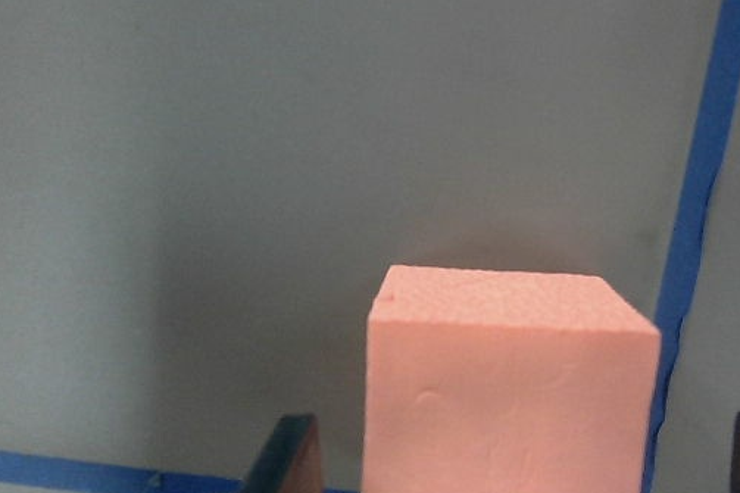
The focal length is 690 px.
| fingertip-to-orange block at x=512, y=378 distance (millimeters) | 28 |
